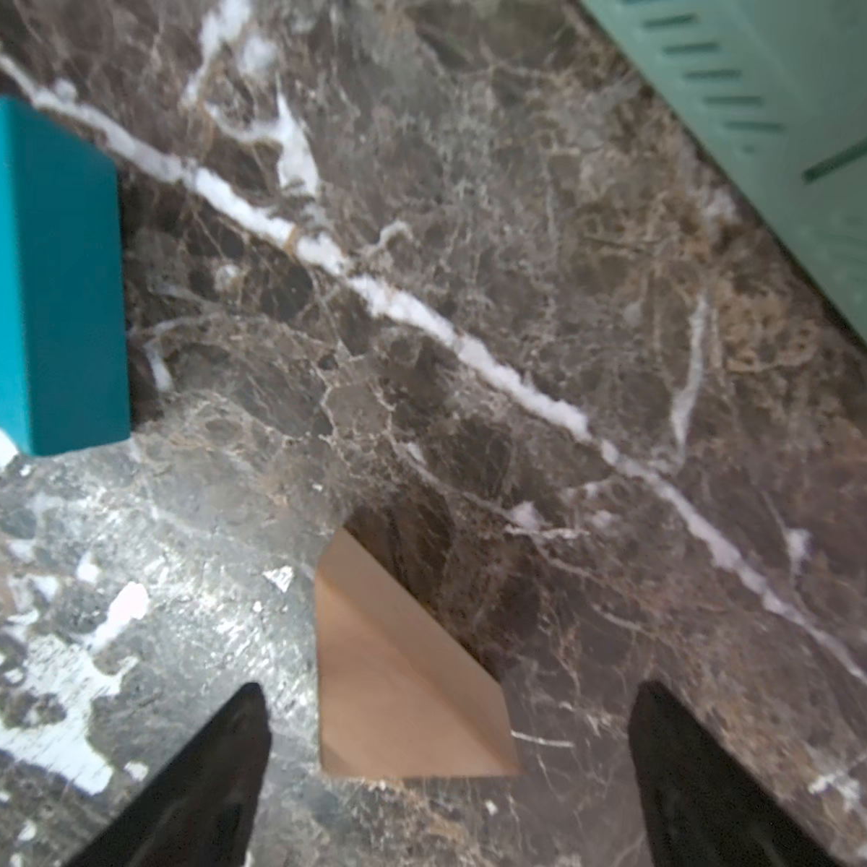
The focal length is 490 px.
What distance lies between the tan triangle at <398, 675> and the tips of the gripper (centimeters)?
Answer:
1.2 cm.
